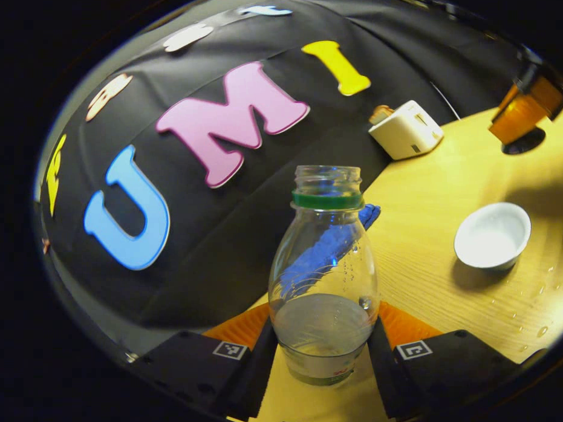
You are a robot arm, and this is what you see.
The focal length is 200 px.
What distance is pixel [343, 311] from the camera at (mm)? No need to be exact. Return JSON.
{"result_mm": 75}
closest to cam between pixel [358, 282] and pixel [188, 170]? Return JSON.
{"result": "pixel [358, 282]"}
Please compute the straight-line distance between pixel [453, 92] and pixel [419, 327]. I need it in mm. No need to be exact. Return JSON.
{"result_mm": 871}
